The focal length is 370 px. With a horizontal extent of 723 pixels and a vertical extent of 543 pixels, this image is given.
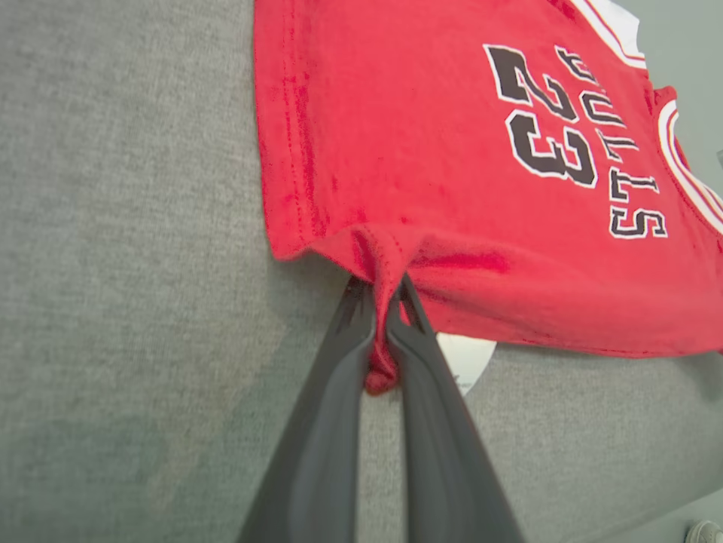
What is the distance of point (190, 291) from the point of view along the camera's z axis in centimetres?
11.5

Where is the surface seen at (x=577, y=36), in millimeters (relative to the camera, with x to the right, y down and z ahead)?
(190, -206, 306)

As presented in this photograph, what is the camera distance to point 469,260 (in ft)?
0.478

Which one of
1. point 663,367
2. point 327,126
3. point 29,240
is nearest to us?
point 29,240

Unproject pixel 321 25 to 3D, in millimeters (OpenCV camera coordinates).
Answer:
(-19, -114, 164)

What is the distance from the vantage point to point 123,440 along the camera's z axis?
4.02 inches

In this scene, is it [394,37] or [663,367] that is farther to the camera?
[663,367]

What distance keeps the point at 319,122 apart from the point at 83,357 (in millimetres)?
116

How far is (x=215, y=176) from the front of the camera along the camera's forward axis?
125 millimetres

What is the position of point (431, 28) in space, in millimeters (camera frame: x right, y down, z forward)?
(41, -140, 204)

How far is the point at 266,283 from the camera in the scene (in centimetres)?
12.6

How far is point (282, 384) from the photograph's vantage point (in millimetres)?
123

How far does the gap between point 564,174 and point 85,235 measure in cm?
24.6

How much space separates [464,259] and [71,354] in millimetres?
130

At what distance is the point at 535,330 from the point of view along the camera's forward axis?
0.547ft

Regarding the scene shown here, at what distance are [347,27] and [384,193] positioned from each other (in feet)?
0.289

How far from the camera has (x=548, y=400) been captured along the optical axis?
0.584 feet

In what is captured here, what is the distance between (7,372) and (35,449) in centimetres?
2.1

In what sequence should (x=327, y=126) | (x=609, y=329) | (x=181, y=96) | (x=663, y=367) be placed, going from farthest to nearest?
1. (x=663, y=367)
2. (x=609, y=329)
3. (x=327, y=126)
4. (x=181, y=96)

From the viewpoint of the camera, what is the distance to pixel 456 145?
18.6 centimetres

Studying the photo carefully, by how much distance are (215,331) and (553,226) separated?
18.5cm

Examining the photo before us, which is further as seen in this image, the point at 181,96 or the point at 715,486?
the point at 715,486

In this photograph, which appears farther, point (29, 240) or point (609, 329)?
point (609, 329)
